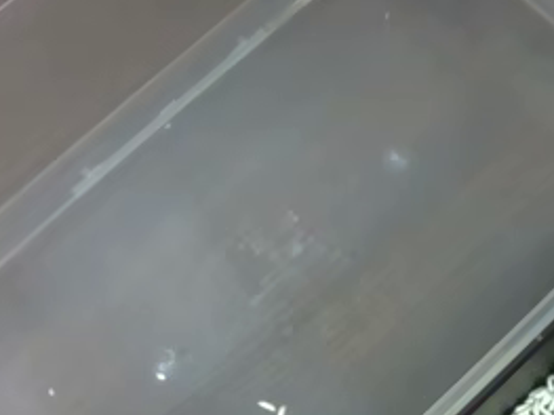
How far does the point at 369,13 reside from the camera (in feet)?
0.96

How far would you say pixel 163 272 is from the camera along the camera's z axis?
0.28 m

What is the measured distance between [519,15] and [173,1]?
13.4cm

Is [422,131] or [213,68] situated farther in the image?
[213,68]

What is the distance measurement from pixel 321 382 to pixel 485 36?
0.503 feet

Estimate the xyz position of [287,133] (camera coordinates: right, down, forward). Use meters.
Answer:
(0.006, -0.029, 0.285)

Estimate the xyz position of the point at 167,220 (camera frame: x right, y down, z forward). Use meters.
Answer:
(-0.042, 0.006, 0.287)

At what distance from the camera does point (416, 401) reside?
0.23 m

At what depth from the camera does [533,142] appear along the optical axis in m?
0.26

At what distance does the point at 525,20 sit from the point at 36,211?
21.3 cm

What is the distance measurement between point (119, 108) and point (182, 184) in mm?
38

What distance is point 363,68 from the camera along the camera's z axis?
286mm

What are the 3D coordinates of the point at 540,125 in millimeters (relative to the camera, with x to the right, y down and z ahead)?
(102, -33, 256)

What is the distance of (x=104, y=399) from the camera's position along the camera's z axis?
0.27 m

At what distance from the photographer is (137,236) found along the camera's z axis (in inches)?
11.34

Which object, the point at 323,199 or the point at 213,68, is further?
the point at 213,68

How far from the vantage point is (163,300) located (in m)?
0.28

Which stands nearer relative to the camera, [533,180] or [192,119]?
[533,180]

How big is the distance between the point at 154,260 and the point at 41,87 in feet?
0.24

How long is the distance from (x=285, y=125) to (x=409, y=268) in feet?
0.26

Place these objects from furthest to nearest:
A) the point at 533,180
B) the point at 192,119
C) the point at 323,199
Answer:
the point at 192,119 → the point at 323,199 → the point at 533,180

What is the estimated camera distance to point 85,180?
302 millimetres

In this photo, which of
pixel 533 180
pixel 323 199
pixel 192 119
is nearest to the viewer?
pixel 533 180
